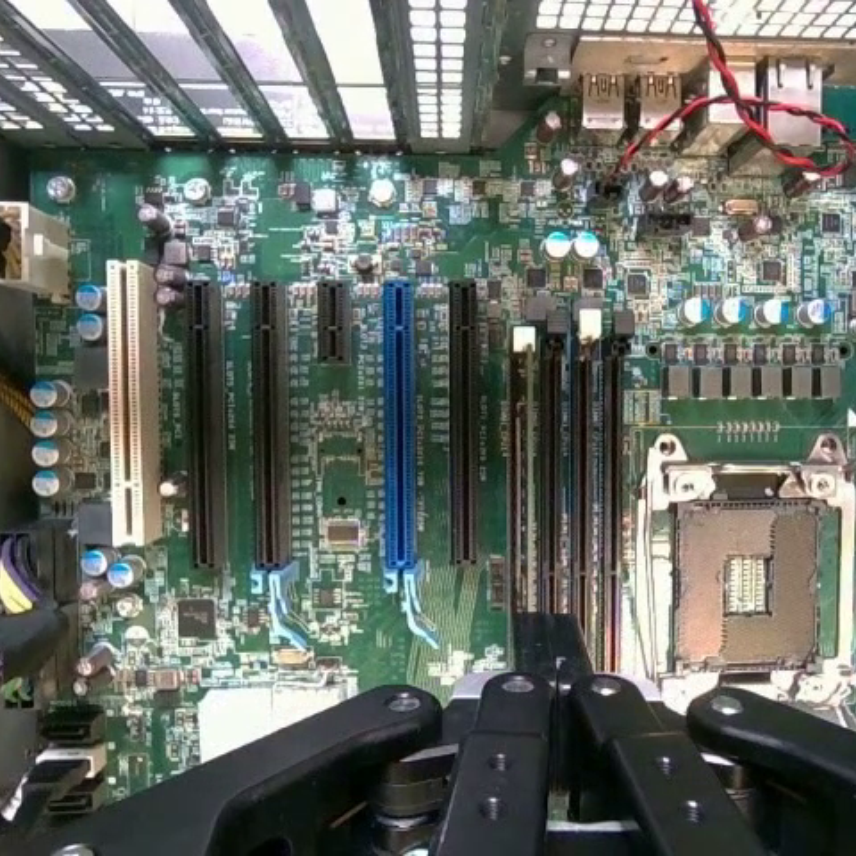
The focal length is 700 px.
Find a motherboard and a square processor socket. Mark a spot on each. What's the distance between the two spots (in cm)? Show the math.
Motherboard: pixel (382, 405), depth ≈ 22.9 cm
Square processor socket: pixel (744, 557), depth ≈ 23.7 cm
Offset in the image plane ≈ 13.1 cm
Depth offset = 23.7 - 22.9 = 0.8 cm
Straight-line distance = sqrt(offset in the image plane^2 + depth offset^2) = sqrt(13.1^2 + 0.8^2) = 13.1 cm
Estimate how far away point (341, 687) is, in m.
0.231
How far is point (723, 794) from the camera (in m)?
0.079
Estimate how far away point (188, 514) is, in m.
0.223
